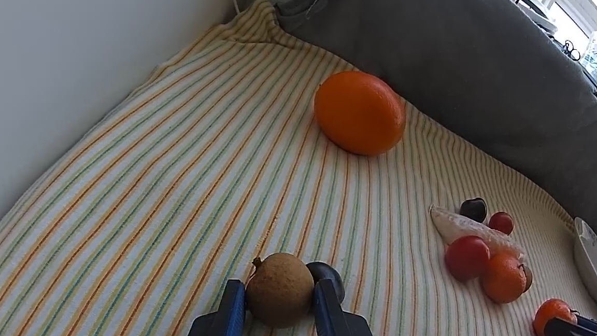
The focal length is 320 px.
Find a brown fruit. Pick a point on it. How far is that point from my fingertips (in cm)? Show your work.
Where the fingertips would meet: at (279, 289), depth ≈ 13.1 cm
Brown fruit: at (280, 290), depth ≈ 11.0 cm
Forward = object depth − fingertip depth = 11.0 − 13.1 = -2.1 cm
Right of the fingertips ≈ 0.0 cm
Down from the fingertips ≈ -0.5 cm
Total distance = √(forward² + right² + down²) = √((-2.1)² + 0.0² + (-0.5)²) = 2.2 cm
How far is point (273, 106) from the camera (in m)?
0.248
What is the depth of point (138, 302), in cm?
11.2
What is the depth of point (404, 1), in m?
0.282
